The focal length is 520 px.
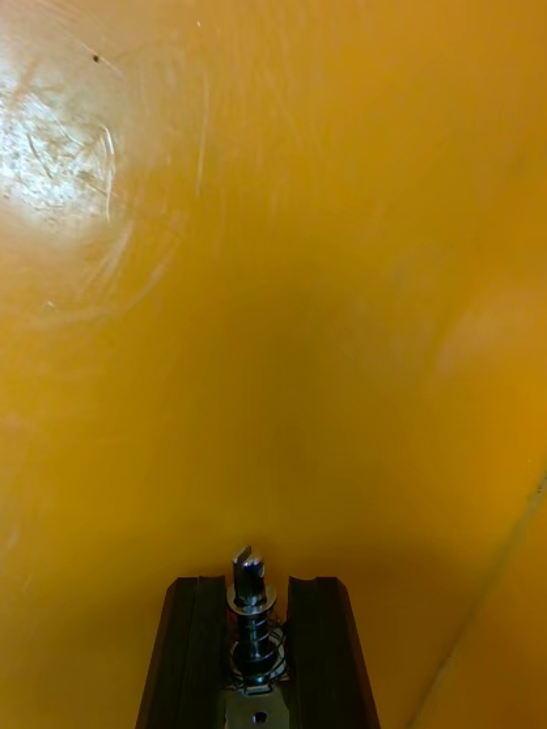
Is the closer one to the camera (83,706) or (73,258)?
(73,258)

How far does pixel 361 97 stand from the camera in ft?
0.296

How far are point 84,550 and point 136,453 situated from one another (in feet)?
0.073

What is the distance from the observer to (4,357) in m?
0.087

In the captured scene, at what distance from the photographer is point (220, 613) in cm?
9.1

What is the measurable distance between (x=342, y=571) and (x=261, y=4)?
0.112m

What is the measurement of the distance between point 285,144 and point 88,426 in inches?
2.42

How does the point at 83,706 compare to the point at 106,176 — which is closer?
the point at 106,176

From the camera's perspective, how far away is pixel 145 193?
8.6 centimetres

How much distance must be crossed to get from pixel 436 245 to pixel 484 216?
0.012 meters

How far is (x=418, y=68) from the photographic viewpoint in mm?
91

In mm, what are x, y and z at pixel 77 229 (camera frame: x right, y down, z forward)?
(-33, -23, 84)

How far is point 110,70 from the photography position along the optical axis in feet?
0.261

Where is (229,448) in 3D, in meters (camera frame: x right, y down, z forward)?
(-0.009, 0.016, 0.101)

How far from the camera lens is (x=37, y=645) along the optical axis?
0.333ft

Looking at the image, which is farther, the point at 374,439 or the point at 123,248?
the point at 374,439

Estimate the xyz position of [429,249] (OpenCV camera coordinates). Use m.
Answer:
(0.031, -0.023, 0.101)

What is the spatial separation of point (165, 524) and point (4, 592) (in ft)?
0.107

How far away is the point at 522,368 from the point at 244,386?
0.062 metres

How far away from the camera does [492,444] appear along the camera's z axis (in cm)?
11.6

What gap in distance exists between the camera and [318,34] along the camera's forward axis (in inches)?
3.38
